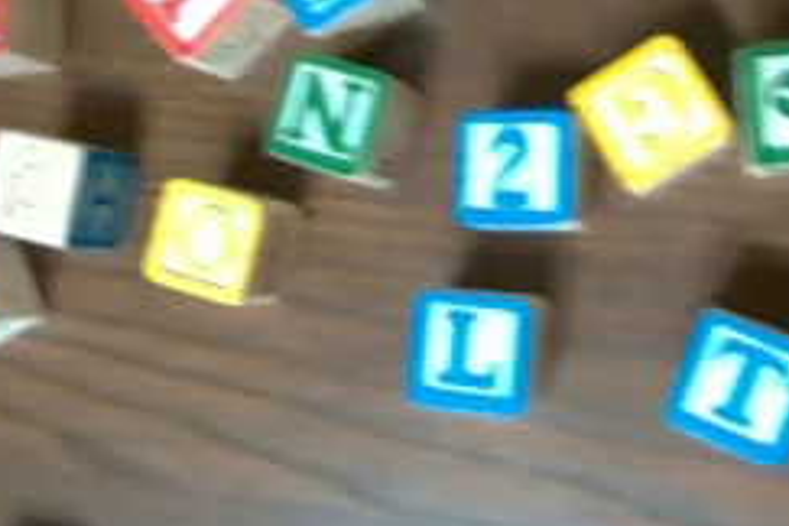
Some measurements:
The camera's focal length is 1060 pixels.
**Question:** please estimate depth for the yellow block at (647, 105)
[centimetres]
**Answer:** 26.6 cm

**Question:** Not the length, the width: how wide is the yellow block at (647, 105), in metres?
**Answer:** 0.032 m

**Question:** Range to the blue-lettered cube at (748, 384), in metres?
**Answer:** 0.255 m

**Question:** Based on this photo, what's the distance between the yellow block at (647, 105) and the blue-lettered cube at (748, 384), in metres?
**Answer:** 0.073 m

